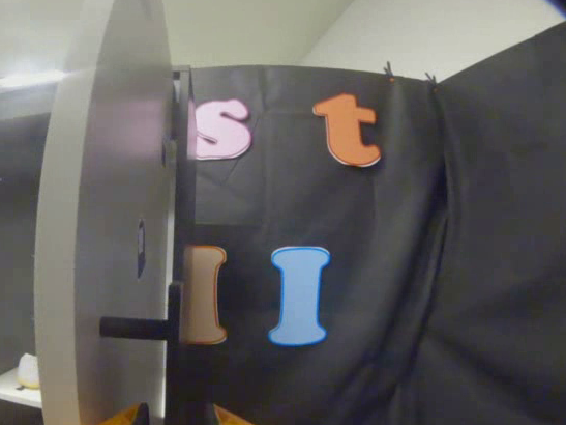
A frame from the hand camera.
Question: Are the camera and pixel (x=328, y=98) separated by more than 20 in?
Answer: yep

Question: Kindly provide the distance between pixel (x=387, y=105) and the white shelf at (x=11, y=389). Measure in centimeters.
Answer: about 128.7 cm

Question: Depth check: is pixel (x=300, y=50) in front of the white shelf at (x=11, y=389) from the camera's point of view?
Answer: nope

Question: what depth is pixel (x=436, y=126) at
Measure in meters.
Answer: about 1.008 m

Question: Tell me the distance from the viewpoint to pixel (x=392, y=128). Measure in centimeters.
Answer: about 101.4 cm

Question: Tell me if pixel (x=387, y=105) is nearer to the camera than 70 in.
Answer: yep

